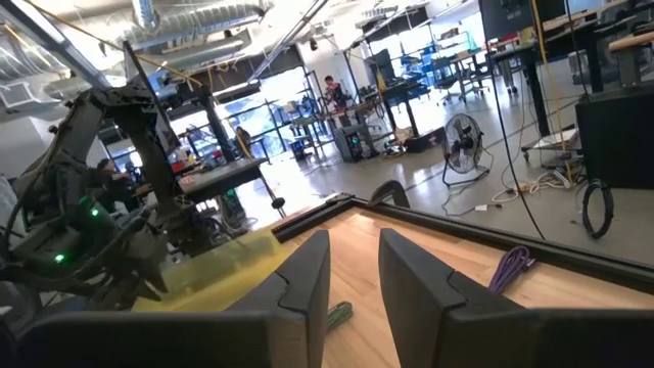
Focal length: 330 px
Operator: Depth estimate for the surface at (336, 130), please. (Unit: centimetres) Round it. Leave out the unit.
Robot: 523
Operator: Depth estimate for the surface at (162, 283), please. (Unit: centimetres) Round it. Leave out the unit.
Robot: 57
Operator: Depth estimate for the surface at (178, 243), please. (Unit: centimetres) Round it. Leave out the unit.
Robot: 68
